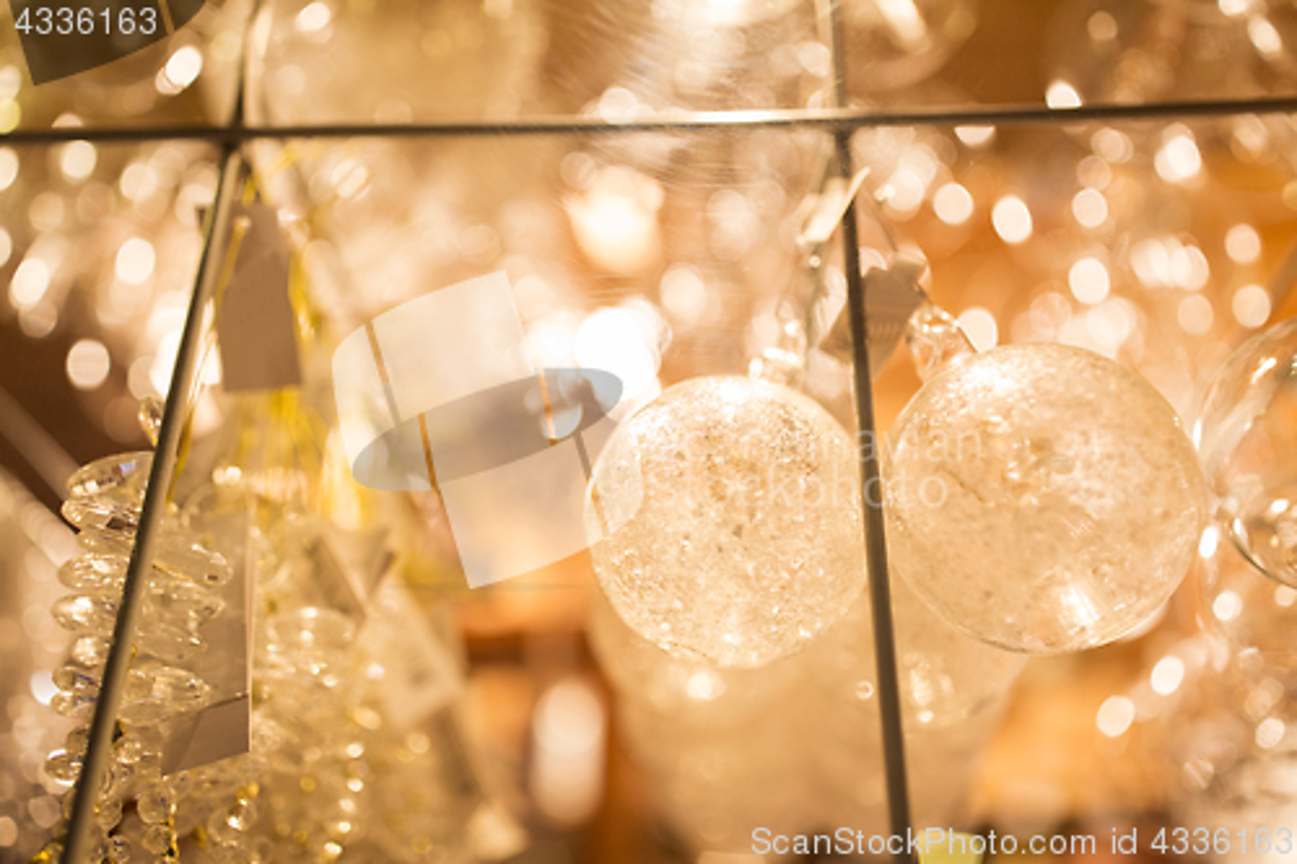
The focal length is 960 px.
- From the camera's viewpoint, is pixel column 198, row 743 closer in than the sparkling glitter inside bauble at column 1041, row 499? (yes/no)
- no
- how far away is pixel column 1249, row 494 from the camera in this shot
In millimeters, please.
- 293 millimeters
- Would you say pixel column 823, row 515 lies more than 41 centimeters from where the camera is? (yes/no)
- no
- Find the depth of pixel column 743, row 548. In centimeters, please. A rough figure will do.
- 25 centimeters
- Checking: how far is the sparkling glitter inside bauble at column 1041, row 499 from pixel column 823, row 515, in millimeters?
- 55 millimeters
